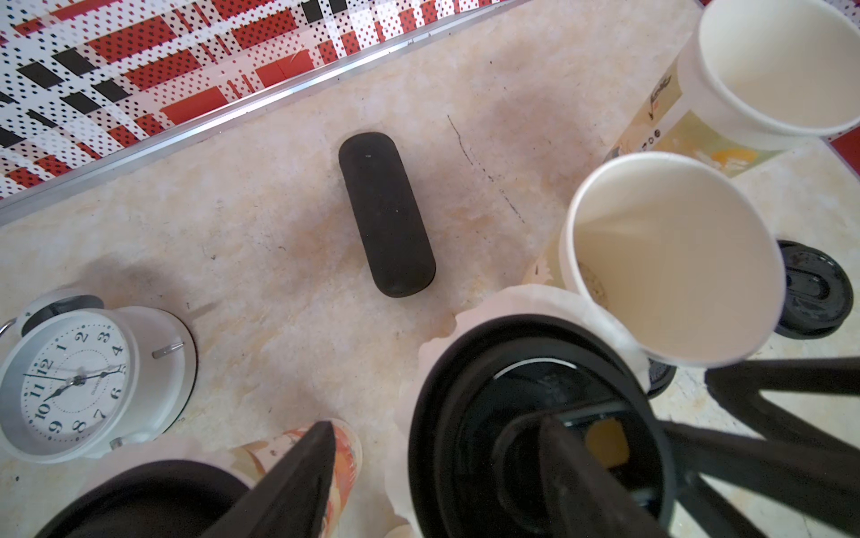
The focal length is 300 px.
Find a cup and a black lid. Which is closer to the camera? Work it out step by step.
Cup: at (771, 57), depth ≈ 17.7 cm
Black lid: at (526, 368), depth ≈ 9.9 cm
Compare the depths: 9.9 < 17.7
Answer: black lid
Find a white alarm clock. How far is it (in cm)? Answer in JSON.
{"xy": [100, 370], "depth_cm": 23.6}
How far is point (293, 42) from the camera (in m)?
0.363
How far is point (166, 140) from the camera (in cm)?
34.4
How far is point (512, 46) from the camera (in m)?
0.371
